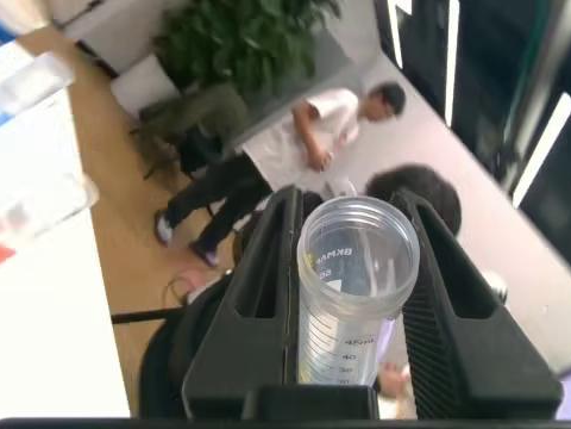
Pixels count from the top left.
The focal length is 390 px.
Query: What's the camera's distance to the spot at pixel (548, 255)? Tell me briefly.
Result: Seen from the camera, the spot at pixel (548, 255) lies at a depth of 2.62 metres.
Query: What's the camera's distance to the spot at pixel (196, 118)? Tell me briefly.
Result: Seen from the camera, the spot at pixel (196, 118) lies at a depth of 2.69 metres.
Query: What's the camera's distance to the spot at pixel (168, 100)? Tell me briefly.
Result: Seen from the camera, the spot at pixel (168, 100) lies at a depth of 2.93 metres.
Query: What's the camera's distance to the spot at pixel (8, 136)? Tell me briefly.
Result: Seen from the camera, the spot at pixel (8, 136) lies at a depth of 0.45 metres.
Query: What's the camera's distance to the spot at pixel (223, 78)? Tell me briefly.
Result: Seen from the camera, the spot at pixel (223, 78) lies at a depth of 2.77 metres.
